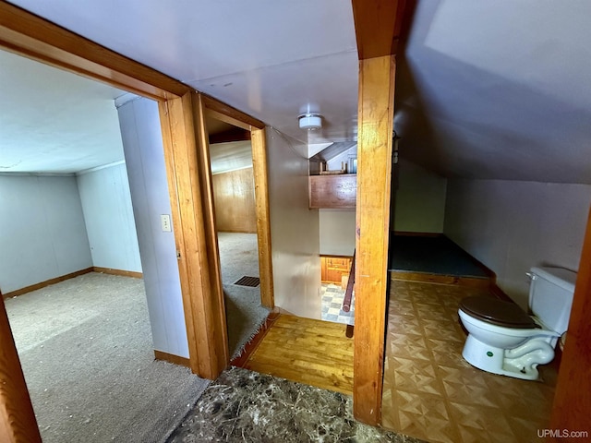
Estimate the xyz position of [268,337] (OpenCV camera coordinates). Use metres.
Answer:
(-0.25, 1.05, 2.13)

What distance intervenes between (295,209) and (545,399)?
2794 millimetres

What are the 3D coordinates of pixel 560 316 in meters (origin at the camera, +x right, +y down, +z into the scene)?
(1.80, 0.64, 1.60)

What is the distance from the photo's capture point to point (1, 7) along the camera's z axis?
2.38 ft

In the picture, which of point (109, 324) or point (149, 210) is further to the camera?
point (109, 324)

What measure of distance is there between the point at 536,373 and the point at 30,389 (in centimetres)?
346

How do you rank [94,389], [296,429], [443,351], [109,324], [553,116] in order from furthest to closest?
1. [109,324]
2. [443,351]
3. [94,389]
4. [296,429]
5. [553,116]

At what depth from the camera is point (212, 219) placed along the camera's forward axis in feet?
5.16

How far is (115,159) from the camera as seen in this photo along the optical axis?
314 cm

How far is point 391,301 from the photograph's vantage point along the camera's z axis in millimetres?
2643

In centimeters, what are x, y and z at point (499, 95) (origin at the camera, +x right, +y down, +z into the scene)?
(92, -57, 106)

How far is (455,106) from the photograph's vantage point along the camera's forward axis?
1.38m

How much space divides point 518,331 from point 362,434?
1207 millimetres

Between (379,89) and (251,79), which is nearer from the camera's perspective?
(379,89)

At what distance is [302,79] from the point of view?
130cm

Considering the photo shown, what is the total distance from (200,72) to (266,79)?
34 centimetres

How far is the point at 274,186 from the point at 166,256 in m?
1.35

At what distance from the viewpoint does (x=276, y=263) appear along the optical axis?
266 cm

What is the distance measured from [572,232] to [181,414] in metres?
2.89

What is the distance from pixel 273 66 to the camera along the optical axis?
114 cm

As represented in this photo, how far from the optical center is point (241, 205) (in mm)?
6895

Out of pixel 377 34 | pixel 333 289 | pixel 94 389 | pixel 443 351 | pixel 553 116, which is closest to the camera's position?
pixel 377 34

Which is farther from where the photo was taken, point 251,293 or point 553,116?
point 251,293
